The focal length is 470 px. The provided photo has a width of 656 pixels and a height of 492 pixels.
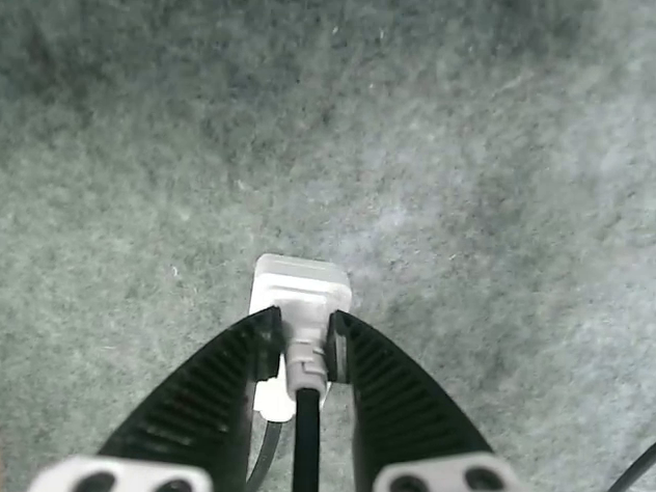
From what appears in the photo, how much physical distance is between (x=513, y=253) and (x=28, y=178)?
5.56 inches

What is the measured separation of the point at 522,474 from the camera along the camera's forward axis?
0.181 m

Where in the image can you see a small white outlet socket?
(300, 278)

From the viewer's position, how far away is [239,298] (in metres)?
0.150

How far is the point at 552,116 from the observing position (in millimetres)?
119

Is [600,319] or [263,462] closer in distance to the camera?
[600,319]

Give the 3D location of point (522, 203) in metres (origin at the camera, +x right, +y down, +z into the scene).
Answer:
(0.054, -0.012, 0.130)

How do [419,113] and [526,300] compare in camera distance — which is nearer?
[419,113]

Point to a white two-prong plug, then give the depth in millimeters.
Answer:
(304, 355), 121 millimeters

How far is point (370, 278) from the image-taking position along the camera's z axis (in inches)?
5.67

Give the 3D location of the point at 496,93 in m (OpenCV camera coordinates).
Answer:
(0.042, -0.038, 0.117)

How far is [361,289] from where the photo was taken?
146 millimetres

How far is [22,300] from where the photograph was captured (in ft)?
0.508

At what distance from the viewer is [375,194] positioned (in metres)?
0.131

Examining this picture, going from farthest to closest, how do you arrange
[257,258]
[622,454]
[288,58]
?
1. [622,454]
2. [257,258]
3. [288,58]

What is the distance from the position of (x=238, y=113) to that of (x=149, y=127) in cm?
2.4

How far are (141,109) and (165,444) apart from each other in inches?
3.33

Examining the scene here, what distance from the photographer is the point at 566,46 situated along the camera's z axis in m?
0.111

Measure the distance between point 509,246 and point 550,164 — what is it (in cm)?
2.6
